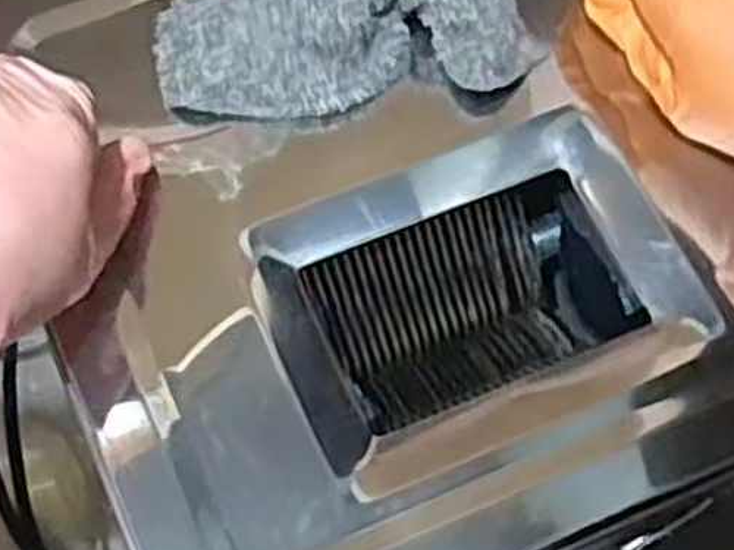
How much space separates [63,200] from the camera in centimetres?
32.8

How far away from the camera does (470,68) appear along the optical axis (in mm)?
411

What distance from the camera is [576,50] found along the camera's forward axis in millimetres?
452

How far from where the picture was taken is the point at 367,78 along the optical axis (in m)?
0.41

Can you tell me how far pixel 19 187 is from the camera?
31.5 cm

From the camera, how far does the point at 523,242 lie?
0.45 m

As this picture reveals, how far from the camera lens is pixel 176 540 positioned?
1.128 ft

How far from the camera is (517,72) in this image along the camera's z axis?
417 millimetres

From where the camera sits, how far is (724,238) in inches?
17.14
